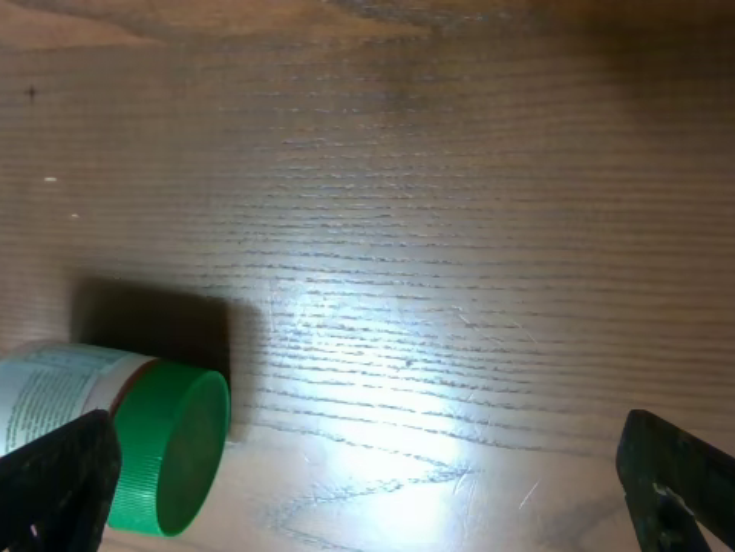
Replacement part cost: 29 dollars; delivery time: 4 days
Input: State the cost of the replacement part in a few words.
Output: 29 dollars
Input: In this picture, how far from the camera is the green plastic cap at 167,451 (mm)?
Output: Approximately 177 millimetres.
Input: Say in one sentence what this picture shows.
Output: A bottle with a green lid lies on its side on a brown wooden surface, with dark gripper fingers at the lower left and right edges.
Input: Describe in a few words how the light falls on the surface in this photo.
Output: Bright glare near the bottom centre
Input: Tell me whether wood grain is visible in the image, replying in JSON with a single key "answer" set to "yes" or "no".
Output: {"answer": "yes"}
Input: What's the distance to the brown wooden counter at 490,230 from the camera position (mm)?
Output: Roughly 190 millimetres from the viewpoint.
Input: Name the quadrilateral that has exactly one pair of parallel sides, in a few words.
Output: A trapezoid (trapezium in British English)
